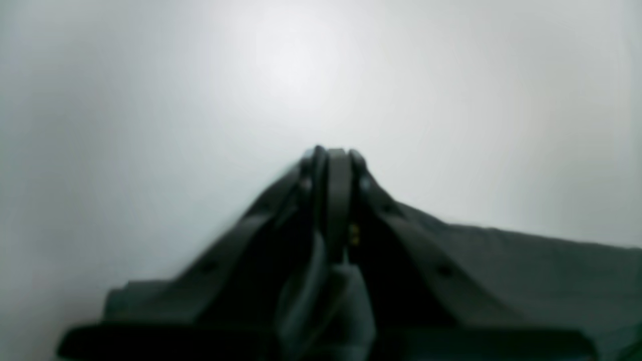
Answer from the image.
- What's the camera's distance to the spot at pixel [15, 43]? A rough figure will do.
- 87 millimetres
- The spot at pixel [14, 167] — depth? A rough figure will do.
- 88 millimetres
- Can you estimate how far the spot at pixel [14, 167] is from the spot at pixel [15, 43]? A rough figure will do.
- 41 millimetres
